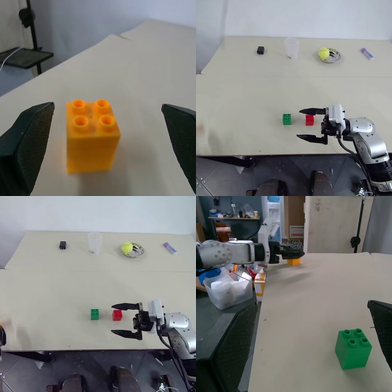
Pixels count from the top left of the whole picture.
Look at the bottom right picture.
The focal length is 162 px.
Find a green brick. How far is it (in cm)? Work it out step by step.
Pixel: (353, 347)
Endpoints: (350, 329), (356, 368)
Apparent size = √((356 − 350)² + (368 − 329)²) = 39 px
True size ≈ 4.8 cm
Depth = focal length × true size / apparent size = 162 × 4.8 / 39 = 19.9 cm
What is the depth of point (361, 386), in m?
0.18
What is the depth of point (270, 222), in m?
0.43
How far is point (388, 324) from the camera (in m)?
0.08
